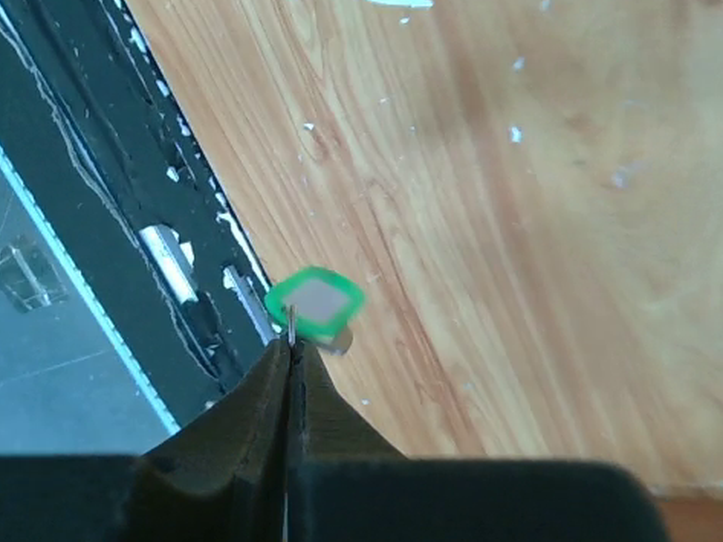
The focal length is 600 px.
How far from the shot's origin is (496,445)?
1.027 ft

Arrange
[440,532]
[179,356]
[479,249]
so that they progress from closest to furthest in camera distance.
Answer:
1. [440,532]
2. [479,249]
3. [179,356]

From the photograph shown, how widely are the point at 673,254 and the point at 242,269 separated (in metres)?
0.197

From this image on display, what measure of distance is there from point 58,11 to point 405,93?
0.170 m

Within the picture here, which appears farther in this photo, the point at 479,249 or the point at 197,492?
the point at 479,249

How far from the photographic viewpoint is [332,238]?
284mm

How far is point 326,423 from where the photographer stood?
91 mm

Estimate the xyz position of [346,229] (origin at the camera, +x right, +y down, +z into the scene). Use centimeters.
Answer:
(-0.7, -1.9, 27.9)

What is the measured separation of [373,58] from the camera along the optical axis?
9.41 inches

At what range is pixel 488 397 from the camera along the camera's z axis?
0.301m

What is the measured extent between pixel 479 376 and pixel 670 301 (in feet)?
0.298

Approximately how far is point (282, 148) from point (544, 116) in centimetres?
11.2

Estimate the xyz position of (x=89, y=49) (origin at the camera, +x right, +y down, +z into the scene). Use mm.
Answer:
(-130, -106, 275)

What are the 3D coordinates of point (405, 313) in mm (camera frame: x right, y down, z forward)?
(21, 21, 291)

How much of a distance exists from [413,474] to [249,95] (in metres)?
0.251

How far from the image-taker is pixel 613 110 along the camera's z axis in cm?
22.3

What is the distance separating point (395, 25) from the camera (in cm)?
23.1

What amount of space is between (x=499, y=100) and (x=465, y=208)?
0.047 metres

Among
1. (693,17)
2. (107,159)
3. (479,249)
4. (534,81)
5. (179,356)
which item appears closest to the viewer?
(693,17)

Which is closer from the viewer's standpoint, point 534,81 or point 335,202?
point 534,81

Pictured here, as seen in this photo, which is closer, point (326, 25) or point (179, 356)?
point (326, 25)

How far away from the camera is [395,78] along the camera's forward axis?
9.46 inches

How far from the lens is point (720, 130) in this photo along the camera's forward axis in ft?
0.710
